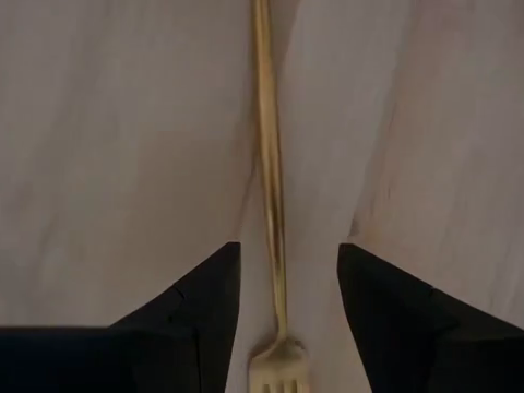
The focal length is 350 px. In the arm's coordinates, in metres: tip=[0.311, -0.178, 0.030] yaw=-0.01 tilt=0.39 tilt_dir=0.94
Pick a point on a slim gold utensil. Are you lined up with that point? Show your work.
Slim gold utensil: at (277, 376)
Where the gripper would land: (265, 243)
Offset right in the picture ≈ 0.006 m
Offset up in the picture ≈ -0.057 m
Picture right, in the arm's axes = (cos(yaw), sin(yaw)) = (cos(-0.01), sin(-0.01)) = (1.000, -0.010)
Picture up, in the arm's axes = (-sin(yaw), cos(yaw)) = (0.010, 1.000)
Move = offset right × picture right + offset up × picture up = 0.006 × (1.000, -0.010) + (-0.057) × (0.010, 1.000) = (0.005, -0.057) m
Target = tip + move = (0.311, -0.178) + (0.005, -0.057) = (0.316, -0.235) m
Distance to move = √(0.005² + (-0.057)²) = 0.057 m
Lined up (within 0.02 m)? 0.057 ≥ 0.02, so no
